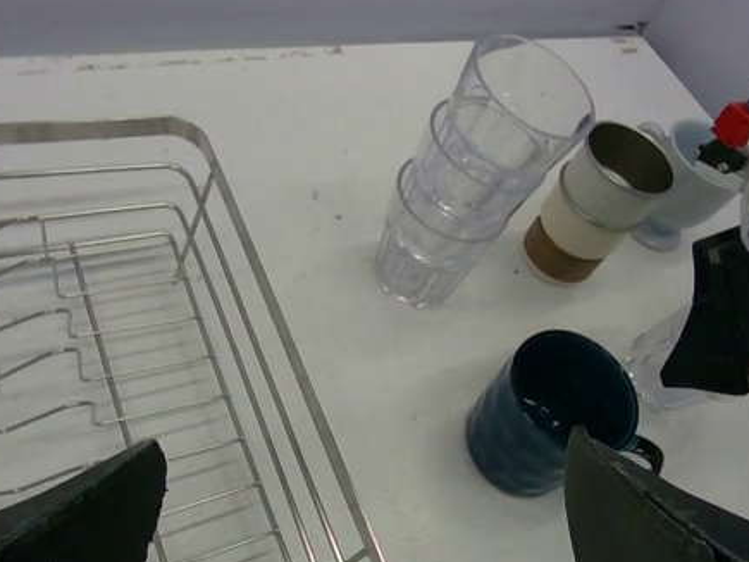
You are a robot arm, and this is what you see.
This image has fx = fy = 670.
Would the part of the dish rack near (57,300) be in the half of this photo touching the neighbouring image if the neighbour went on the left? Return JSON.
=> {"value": "yes"}
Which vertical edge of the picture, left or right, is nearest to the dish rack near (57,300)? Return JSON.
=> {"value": "left"}
